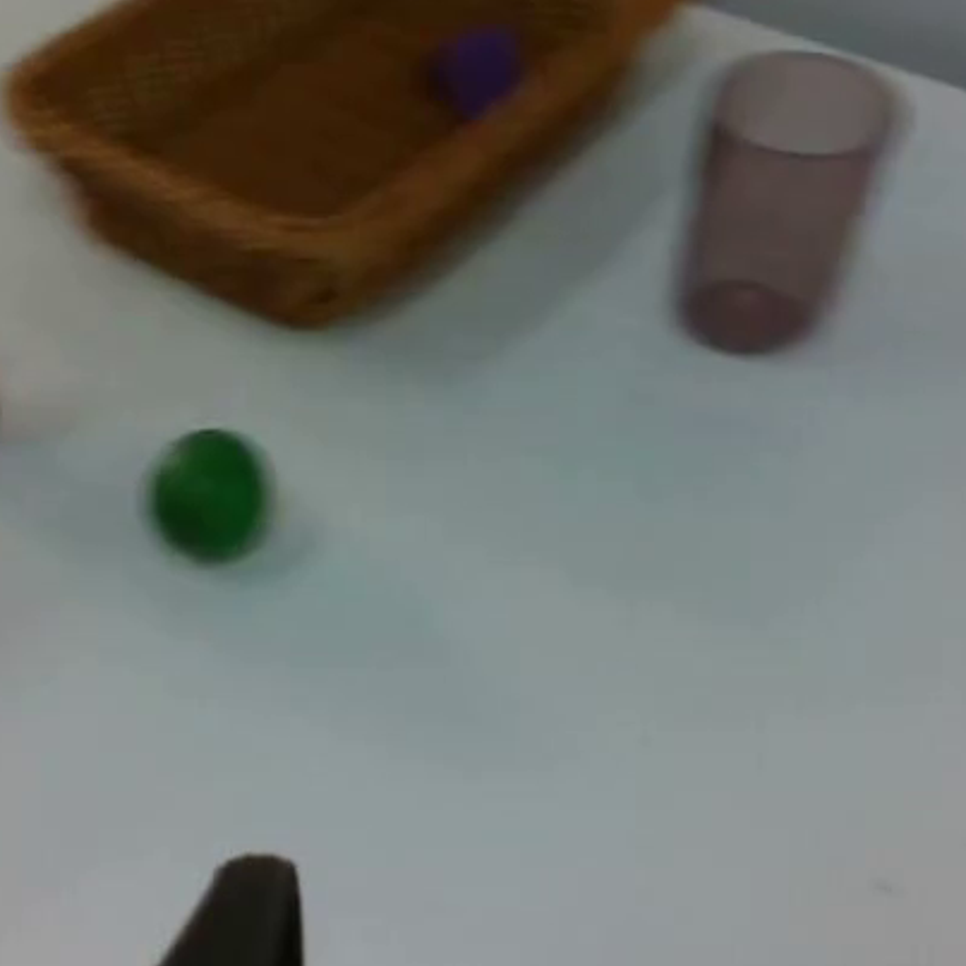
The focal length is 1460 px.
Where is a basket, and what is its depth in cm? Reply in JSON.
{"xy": [274, 236], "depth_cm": 54.4}
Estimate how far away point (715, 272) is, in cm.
56.3
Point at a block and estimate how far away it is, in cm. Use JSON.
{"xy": [480, 63], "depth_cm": 68.7}
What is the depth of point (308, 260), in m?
0.545
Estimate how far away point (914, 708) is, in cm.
47.3
